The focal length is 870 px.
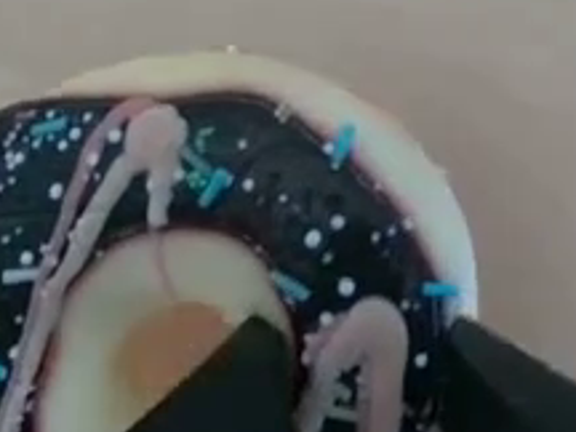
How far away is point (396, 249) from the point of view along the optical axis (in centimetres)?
9.9

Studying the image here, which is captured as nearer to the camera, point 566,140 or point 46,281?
point 46,281

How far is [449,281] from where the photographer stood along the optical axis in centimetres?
10.2

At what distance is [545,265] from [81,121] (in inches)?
3.23

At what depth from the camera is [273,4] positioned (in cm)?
15.4

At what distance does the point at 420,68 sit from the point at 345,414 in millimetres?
72

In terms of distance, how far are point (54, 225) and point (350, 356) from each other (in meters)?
0.038

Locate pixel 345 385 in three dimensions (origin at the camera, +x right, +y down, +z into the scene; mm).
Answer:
(6, 19, 98)

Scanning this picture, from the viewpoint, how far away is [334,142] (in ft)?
0.337

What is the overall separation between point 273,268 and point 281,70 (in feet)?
0.087

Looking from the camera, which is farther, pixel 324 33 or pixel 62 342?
pixel 324 33

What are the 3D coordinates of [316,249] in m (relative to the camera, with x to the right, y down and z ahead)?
(0.003, 0.004, 0.099)

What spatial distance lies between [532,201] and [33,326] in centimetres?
8.4

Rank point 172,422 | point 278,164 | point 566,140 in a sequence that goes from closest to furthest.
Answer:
point 172,422 → point 278,164 → point 566,140

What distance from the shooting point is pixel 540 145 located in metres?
0.146

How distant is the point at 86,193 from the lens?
0.338ft

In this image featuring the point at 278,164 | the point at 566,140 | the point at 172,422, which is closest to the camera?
the point at 172,422

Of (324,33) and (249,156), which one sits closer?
(249,156)

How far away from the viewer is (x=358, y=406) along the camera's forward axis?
0.323 feet

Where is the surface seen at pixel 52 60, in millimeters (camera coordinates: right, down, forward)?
(-44, -29, 162)

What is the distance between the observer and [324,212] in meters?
0.100

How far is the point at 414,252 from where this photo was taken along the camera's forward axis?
100 mm
